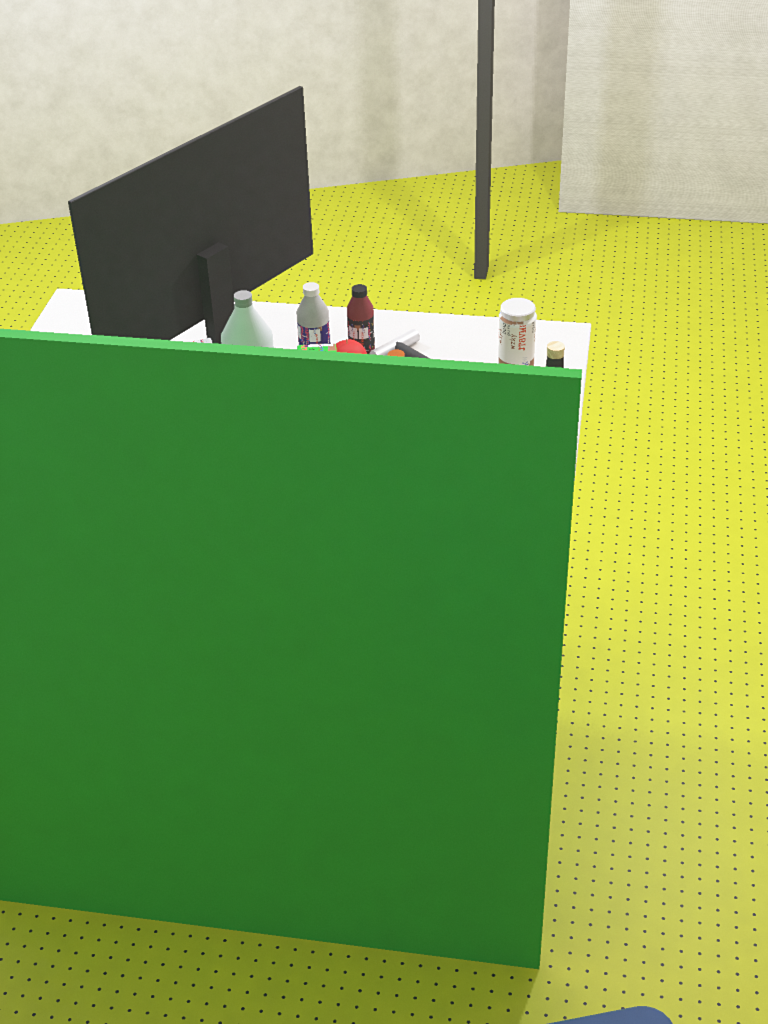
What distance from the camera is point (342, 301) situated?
14.646 feet

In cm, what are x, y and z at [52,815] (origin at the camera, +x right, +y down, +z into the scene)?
(-58.6, 53.6, 260.7)

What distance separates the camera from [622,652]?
3.276 m

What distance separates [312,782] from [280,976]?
1.506 feet

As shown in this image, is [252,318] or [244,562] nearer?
[244,562]

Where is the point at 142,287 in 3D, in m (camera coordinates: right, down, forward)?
(-0.417, -0.387, 2.546)

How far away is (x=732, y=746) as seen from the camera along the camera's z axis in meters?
3.056

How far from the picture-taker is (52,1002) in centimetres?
263.2

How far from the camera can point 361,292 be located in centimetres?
277.6

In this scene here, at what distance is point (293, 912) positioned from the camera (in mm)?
2673

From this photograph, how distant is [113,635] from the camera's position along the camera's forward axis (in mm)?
2288

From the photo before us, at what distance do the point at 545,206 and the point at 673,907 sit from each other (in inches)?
109.07

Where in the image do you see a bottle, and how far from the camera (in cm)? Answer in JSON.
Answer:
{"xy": [361, 318], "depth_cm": 279.9}

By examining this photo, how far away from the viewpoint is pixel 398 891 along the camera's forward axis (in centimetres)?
258.1

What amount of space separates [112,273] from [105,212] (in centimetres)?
11.1

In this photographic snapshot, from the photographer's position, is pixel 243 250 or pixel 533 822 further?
pixel 243 250

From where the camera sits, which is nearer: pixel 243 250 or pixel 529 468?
pixel 529 468

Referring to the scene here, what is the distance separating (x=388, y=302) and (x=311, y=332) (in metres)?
1.730
